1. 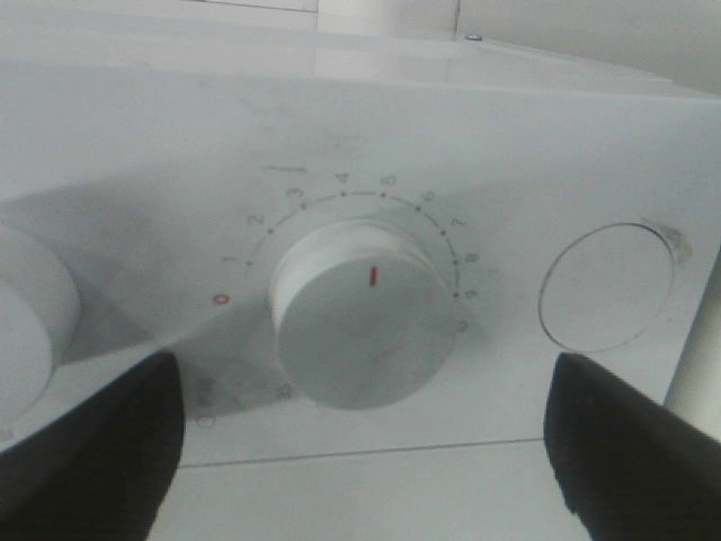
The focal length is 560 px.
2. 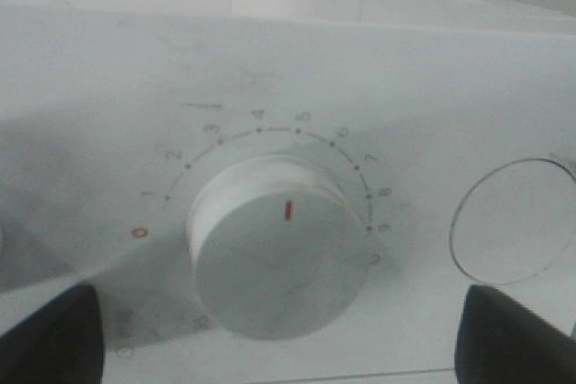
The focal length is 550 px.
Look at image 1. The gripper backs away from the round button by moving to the left.
